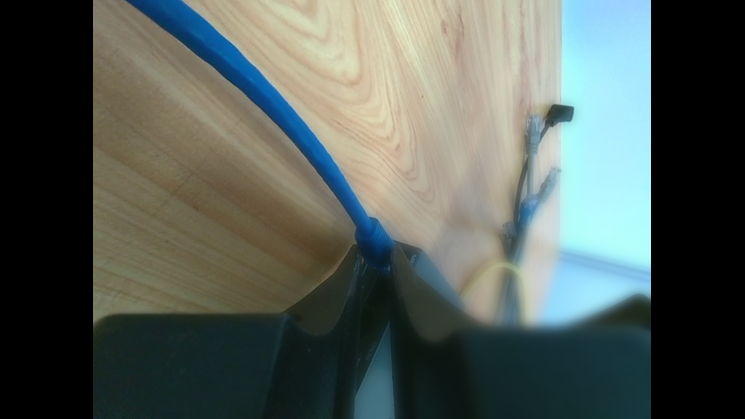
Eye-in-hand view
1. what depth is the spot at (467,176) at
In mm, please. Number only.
255
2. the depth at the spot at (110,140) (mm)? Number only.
76
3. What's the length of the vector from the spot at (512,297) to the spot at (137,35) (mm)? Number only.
429
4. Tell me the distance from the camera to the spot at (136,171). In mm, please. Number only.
81
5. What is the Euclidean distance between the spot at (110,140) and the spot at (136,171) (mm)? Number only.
9
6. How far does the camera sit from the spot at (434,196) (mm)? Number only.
215
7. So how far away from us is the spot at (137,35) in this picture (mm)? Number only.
76
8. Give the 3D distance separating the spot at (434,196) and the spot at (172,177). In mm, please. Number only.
155
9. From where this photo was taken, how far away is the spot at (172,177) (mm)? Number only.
88
